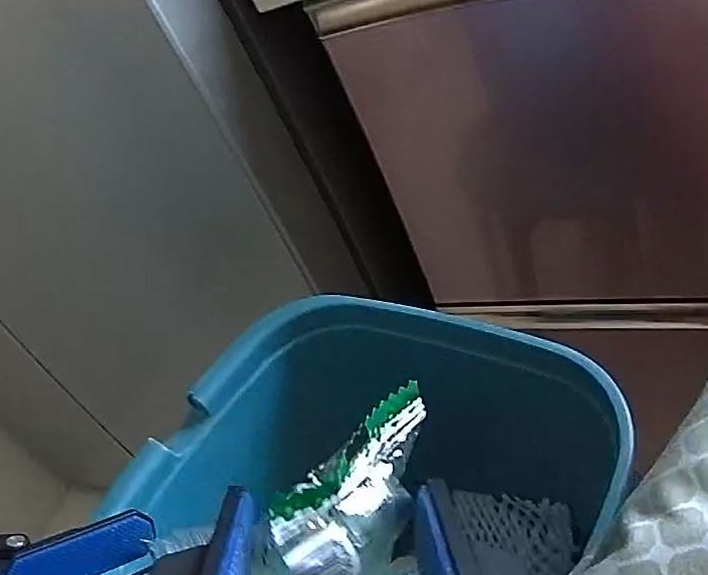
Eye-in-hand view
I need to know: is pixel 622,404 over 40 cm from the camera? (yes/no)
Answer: no
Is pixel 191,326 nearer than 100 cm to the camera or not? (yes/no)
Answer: yes
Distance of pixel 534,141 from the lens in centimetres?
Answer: 44.6 cm
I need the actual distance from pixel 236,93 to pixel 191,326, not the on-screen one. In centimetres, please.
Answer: 26.8 cm
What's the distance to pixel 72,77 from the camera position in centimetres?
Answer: 41.8 cm
